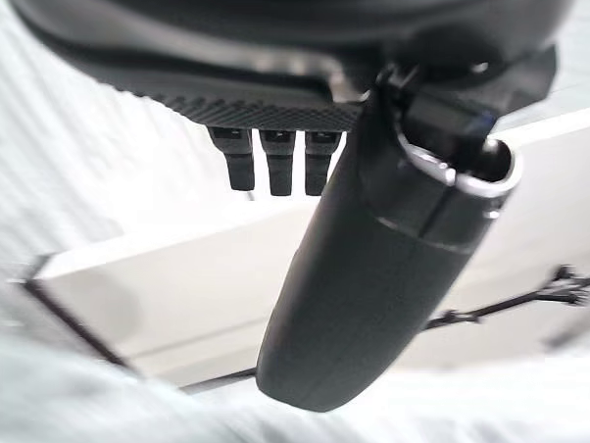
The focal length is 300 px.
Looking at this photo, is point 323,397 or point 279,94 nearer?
point 279,94

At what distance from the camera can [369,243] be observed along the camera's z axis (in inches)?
2.59

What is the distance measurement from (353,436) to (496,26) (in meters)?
0.21

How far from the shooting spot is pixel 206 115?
7.3 centimetres

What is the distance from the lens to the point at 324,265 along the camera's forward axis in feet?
0.24

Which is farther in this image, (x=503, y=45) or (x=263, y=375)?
(x=263, y=375)

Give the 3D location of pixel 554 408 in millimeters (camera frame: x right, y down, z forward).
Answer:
(183, 131, 196)

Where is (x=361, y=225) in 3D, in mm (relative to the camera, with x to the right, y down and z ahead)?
(15, 1, 65)

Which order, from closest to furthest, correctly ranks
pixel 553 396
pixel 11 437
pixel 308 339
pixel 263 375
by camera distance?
1. pixel 308 339
2. pixel 263 375
3. pixel 11 437
4. pixel 553 396

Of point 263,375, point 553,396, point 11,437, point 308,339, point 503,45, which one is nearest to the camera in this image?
point 503,45

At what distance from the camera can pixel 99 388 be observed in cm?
18.4

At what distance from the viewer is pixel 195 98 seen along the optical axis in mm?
64

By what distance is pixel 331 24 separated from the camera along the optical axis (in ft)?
0.15

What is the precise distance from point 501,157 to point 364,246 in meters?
0.03

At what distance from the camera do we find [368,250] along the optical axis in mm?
66

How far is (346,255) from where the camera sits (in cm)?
7.0

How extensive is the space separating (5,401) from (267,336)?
17.1 centimetres

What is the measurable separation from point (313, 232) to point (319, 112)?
29 millimetres

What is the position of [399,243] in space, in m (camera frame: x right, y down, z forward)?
(0.023, 0.005, 0.064)

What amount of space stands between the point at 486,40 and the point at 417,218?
0.03 m

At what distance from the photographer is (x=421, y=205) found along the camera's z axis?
5.8 centimetres

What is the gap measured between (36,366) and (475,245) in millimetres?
246

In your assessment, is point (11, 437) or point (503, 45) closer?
point (503, 45)
